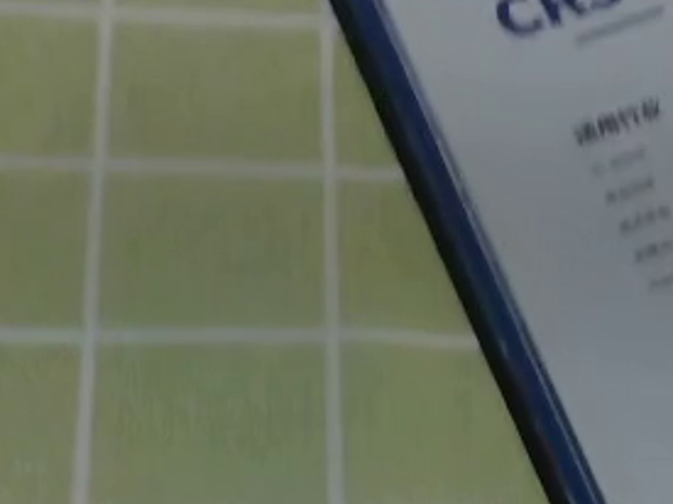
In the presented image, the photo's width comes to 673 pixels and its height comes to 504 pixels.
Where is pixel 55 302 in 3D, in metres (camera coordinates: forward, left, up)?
(0.304, 0.057, -0.010)

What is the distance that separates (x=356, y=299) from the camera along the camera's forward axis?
12.24 inches

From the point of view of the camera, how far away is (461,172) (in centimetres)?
32.6

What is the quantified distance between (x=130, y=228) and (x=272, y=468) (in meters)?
0.061

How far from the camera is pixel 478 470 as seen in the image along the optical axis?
11.62 inches

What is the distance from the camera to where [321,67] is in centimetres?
33.8

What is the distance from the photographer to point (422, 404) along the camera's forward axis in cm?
30.1

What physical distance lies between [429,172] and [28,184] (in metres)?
0.086

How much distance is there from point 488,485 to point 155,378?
0.232 ft

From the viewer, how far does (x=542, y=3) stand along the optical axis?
0.349 metres

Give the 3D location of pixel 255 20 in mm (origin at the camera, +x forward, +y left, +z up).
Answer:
(343, 18, 52)

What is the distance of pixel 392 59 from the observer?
0.339 meters

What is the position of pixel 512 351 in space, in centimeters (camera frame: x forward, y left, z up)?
(30.8, -3.7, -2.1)

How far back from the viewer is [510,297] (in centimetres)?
31.3

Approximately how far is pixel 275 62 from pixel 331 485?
0.101 metres

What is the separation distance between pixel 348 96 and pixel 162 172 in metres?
0.046

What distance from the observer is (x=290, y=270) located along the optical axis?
0.313 meters

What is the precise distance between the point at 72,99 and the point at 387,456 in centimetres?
10.6
